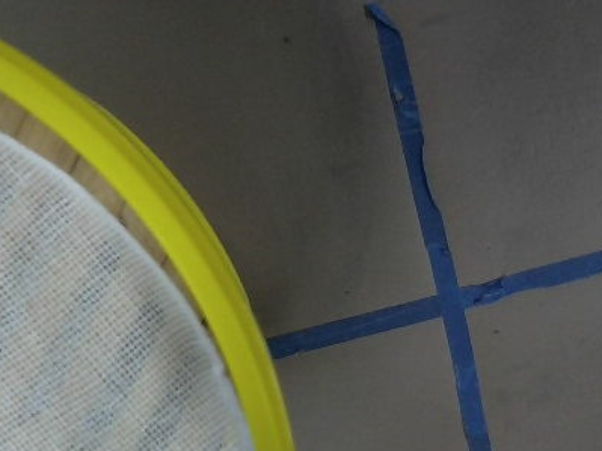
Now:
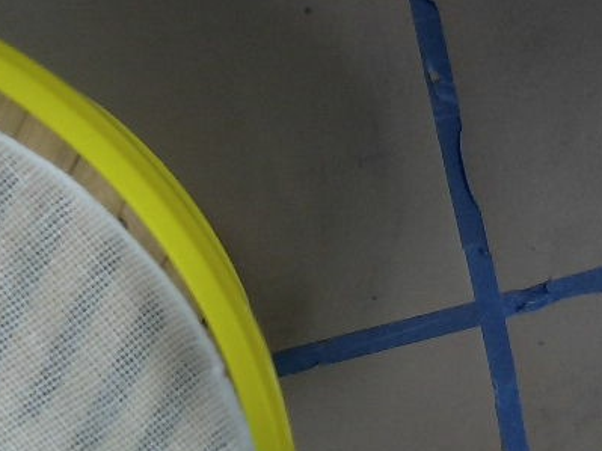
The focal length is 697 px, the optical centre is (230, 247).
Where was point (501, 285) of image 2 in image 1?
[460, 280]
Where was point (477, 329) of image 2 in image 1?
[440, 319]
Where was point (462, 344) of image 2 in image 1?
[426, 333]
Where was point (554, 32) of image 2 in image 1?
[505, 57]
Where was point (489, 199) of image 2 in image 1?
[449, 204]
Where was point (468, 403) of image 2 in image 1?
[432, 385]
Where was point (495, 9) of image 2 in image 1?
[452, 37]
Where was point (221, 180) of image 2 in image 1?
[211, 188]
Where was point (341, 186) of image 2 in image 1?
[317, 193]
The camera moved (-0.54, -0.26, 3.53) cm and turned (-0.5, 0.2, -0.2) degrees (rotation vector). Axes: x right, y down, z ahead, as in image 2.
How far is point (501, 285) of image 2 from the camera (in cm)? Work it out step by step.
In image 1: (460, 280)
Lens distortion: small
Corrected for the turn = (460, 280) rotated by (0.5, -0.2, 0.2) degrees = (457, 275)
Shift in x = 457 - 501 = -44 px
Pixels from centre = 457 - 230 = 227 px
Depth = (focal length * move right - pixels from centre * move ahead) / shift = (697 * (-0.54) - 227 * 3.53) / (-44) = (-376.38 - 801.31) / (-44) = -1177.69 / (-44) = 26.8 cm
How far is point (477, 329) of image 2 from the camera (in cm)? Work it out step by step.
In image 1: (440, 319)
Lens distortion: small
Corrected for the turn = (440, 319) rotated by (0.5, -0.2, 0.2) degrees = (437, 314)
Shift in x = 437 - 477 = -40 px
Pixels from centre = 437 - 230 = 207 px
Depth = (focal length * move right - pixels from centre * move ahead) / shift = (697 * (-0.54) - 207 * 3.53) / (-40) = (-376.38 - 730.71) / (-40) = -1107.09 / (-40) = 27.7 cm
